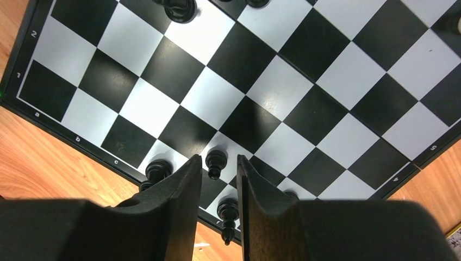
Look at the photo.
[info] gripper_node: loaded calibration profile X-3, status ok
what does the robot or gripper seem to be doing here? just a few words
picking up or placing a chess piece
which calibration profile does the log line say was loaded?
the log says calibration profile X-3 was loaded.
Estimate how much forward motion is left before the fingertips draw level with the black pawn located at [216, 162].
1 cm
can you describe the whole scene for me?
a black and white chessboard is seen from above, sitting at an angle on a wooden surface. dark chess pieces stand near the edges of the view, and two dark gripper fingers reach in from the bottom close to one of them.
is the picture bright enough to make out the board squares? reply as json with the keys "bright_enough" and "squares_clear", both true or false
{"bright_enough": true, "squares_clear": true}
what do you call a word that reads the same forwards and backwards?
it's called a palindrome.
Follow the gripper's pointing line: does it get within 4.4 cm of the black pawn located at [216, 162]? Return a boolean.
true
